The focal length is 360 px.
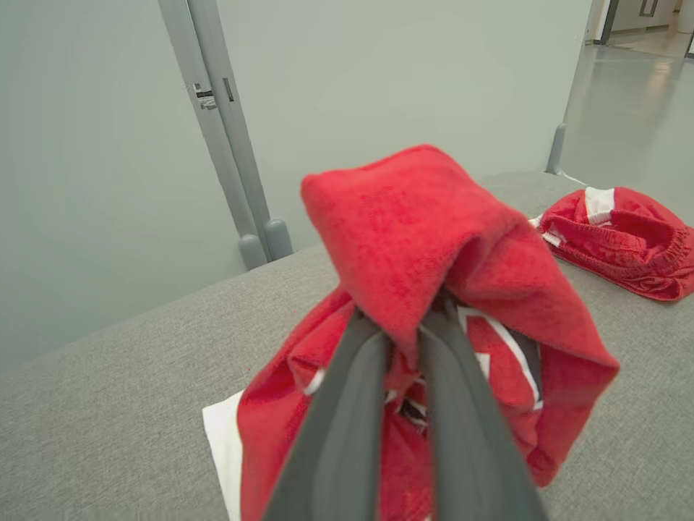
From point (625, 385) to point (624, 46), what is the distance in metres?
4.366

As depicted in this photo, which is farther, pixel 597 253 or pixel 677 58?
pixel 677 58

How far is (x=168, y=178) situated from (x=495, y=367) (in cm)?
57.2

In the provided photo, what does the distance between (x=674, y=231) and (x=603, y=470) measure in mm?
210

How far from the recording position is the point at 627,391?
0.223 meters

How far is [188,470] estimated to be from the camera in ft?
0.728

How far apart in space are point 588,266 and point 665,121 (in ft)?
7.663

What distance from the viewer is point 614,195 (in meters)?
0.337

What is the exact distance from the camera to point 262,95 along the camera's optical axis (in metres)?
0.568

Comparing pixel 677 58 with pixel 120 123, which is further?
pixel 677 58

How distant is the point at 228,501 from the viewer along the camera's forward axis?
0.672 ft

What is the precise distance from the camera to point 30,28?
40.2cm

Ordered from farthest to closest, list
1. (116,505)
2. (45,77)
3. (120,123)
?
1. (120,123)
2. (45,77)
3. (116,505)

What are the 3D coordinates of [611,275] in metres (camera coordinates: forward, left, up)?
(0.296, -0.244, -0.014)

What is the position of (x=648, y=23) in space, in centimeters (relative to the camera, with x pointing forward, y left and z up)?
(289.9, -289.7, 230.0)

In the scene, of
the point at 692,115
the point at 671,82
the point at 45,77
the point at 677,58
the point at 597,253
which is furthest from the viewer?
the point at 677,58

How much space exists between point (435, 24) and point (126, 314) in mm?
762

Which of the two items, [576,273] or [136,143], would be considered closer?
[576,273]

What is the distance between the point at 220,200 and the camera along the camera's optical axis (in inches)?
23.99

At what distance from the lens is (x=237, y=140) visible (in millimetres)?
585

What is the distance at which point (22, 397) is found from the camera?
11.34 inches

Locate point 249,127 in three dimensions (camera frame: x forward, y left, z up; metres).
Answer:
(0.584, 0.156, 0.216)

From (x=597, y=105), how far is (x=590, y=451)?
8.534 feet
